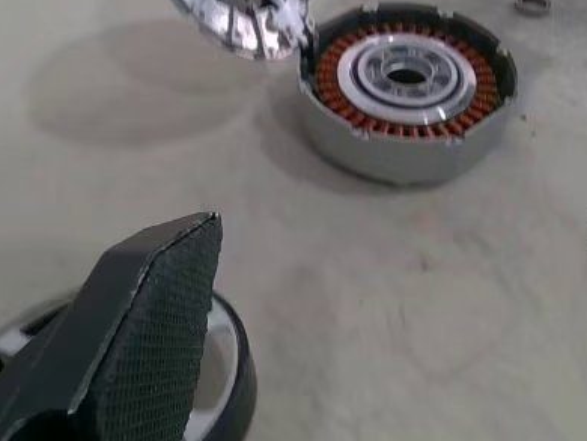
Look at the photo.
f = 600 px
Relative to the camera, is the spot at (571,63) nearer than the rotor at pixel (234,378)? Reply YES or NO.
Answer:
NO
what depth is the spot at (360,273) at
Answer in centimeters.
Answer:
20.7 centimeters
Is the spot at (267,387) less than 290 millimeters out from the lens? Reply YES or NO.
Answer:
YES
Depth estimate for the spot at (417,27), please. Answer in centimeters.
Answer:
26.2 centimeters
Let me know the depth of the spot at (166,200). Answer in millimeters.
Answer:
228 millimeters
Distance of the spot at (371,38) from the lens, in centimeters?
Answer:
25.6 centimeters
